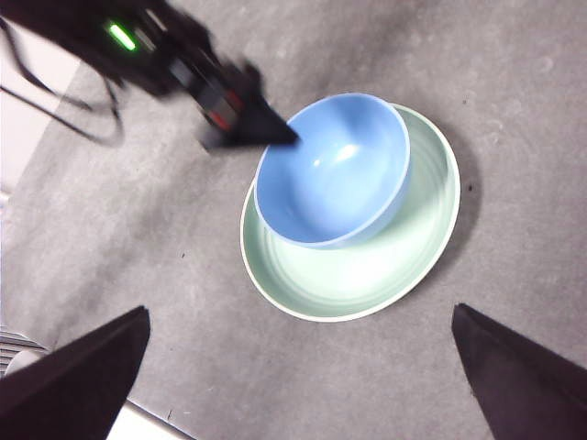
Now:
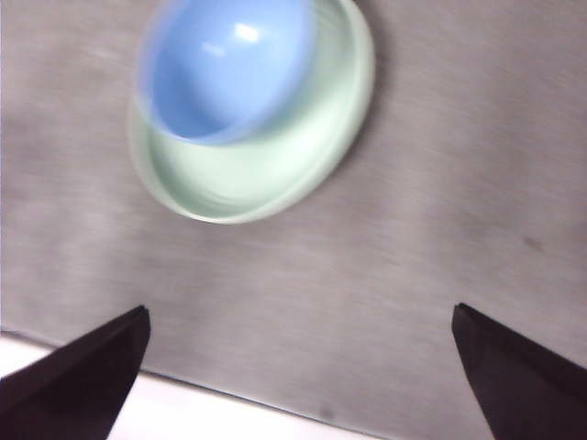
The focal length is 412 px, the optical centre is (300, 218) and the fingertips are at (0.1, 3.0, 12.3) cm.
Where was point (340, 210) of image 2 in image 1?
[421, 327]
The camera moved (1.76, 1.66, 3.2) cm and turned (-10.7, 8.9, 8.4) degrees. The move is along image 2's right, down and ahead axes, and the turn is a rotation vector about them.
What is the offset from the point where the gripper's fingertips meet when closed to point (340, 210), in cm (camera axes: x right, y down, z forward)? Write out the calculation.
In image 1: (421, 327)
Lens distortion: small
With the camera's turn undone = (421, 327) rotated by (10.7, -8.9, -8.4) degrees = (360, 233)
Shift in y = 233 - 210 = 23 px
Pixels from centre = 233 - 218 = 15 px
Depth = (focal length × move down - pixels from centre × move ahead) / shift = (412 × 1.66 - 15 × 3.2) / 23 = (683.92 - 48) / 23 = 635.92 / 23 = 27.6 cm
Right of the camera = (x - centre x) × depth / focal length = (340 - 300) × 27.6 / 412 = 2.7 cm
Down from the camera = (y - centre y) × depth / focal length = (210 - 218) × 27.6 / 412 = -0.5 cm
From the fingertips = (right, down, depth) - fingertips = (2.7, -0.5, 27.6) - (0.1, 3.0, 12.3) = (2.6, -3.5, 15.3) cm
Would closing now pinch that exact spot? no
